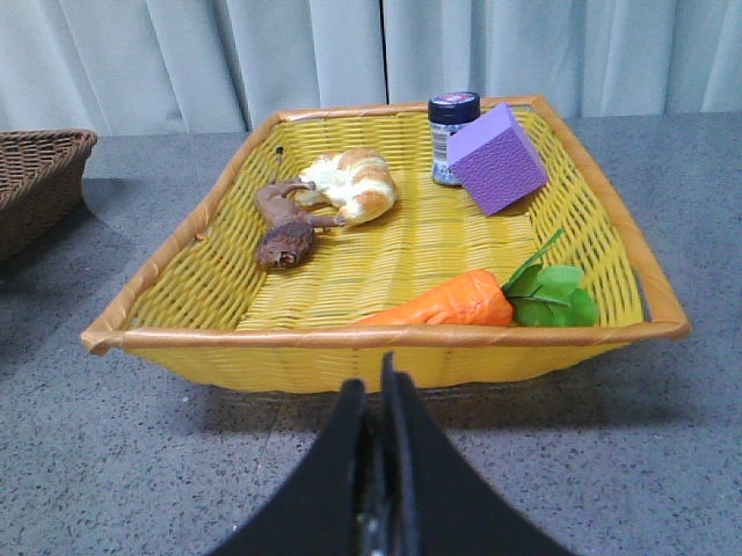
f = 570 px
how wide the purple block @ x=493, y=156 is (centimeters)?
6.3cm
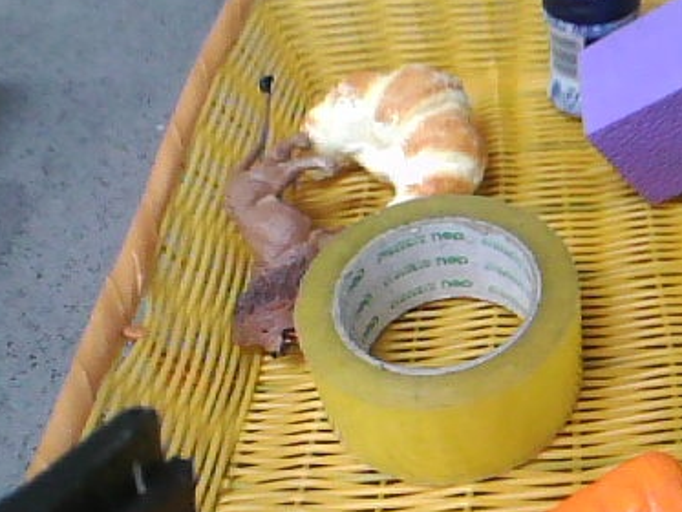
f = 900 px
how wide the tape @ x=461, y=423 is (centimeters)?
10.3cm
